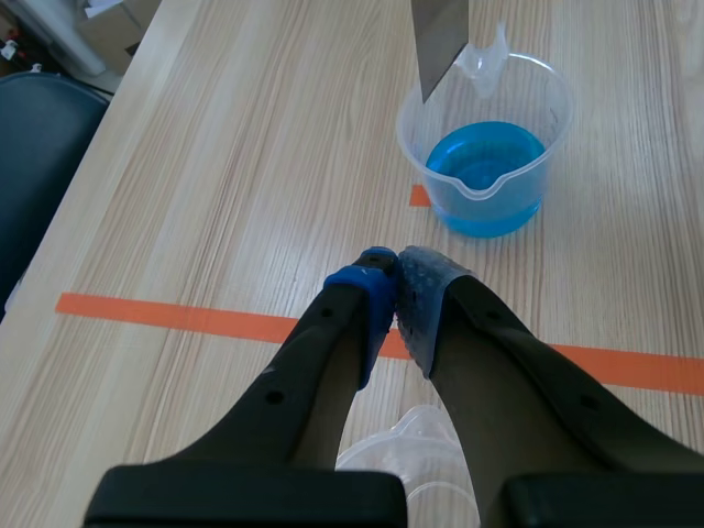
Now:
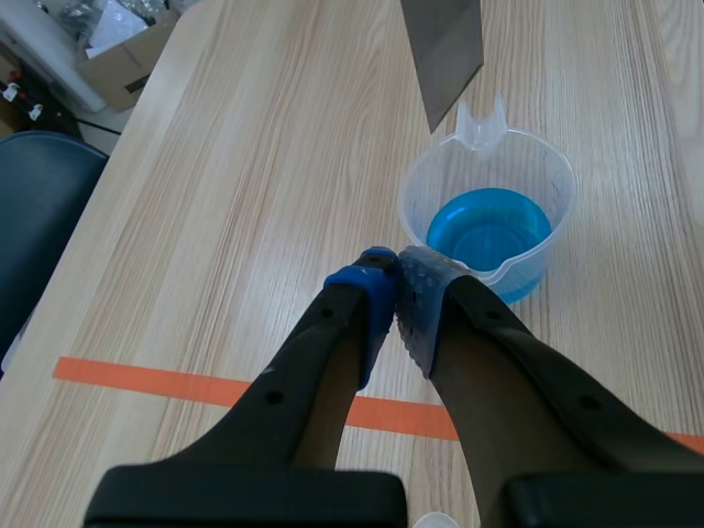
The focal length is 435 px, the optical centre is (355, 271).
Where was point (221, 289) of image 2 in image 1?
[221, 227]
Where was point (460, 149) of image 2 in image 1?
[462, 75]
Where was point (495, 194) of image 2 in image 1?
[494, 127]
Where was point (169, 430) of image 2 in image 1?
[169, 359]
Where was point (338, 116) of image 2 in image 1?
[340, 59]
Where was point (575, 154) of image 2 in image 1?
[577, 94]
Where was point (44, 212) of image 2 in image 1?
[45, 156]
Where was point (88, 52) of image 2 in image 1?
[87, 11]
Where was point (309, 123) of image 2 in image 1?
[311, 67]
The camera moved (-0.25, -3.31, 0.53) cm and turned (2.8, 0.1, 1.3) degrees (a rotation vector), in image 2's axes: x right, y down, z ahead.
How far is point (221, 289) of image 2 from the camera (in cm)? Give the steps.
Match in image 1: (221, 227)
Lens distortion: small
Without the rotation = (221, 227) rotated by (-2.8, -0.1, -1.3) degrees = (220, 251)
Shift in y = 251 - 289 = -38 px
Pixels from centre = 251 - 271 = -20 px
Depth = (focal length * move down - pixels from centre * move ahead) / shift = (435 * (-3.31) - (-20) * 0.53) / (-38) = (-1439.85 - (-10.6)) / (-38) = -1429.25 / (-38) = 37.6 cm
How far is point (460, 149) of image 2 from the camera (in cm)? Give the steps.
Match in image 1: (462, 75)
Lens distortion: small
Without the rotation = (462, 75) rotated by (-2.8, -0.1, -1.3) degrees = (455, 98)
Shift in y = 98 - 149 = -51 px
Pixels from centre = 98 - 271 = -173 px
Depth = (focal length * move down - pixels from centre * move ahead) / shift = (435 * (-3.31) - (-173) * 0.53) / (-51) = (-1439.85 - (-91.69)) / (-51) = -1348.16 / (-51) = 26.4 cm
